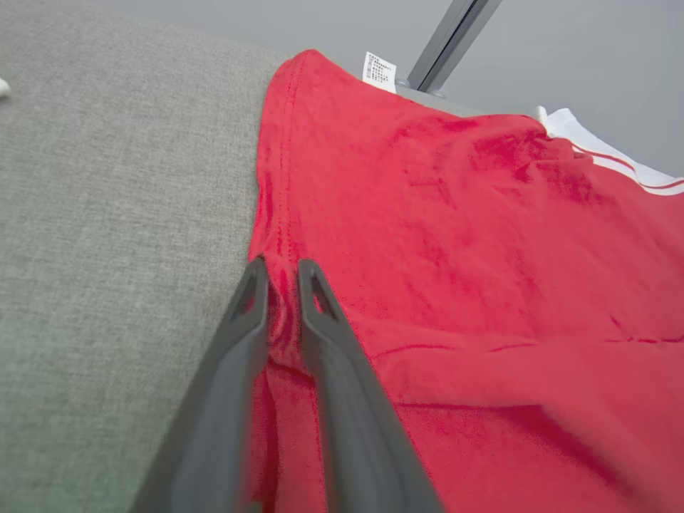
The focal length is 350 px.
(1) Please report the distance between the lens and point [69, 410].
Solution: The camera is 88 mm from point [69, 410].
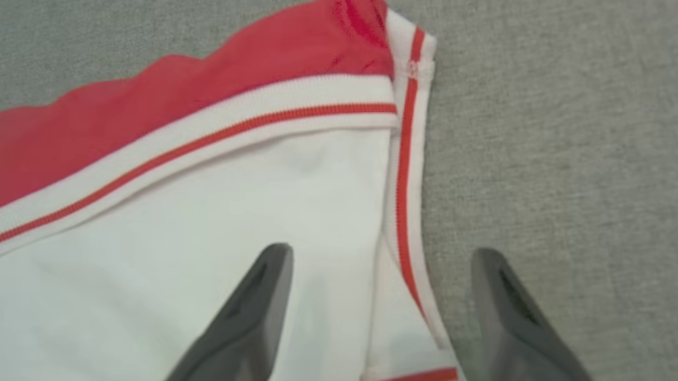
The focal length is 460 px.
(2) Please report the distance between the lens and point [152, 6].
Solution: The camera is 213 mm from point [152, 6].
